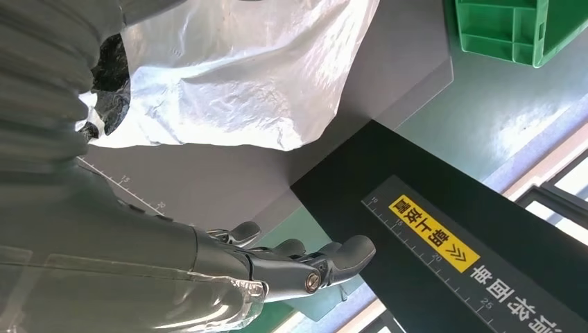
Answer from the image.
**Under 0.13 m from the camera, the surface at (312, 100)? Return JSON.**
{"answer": false}

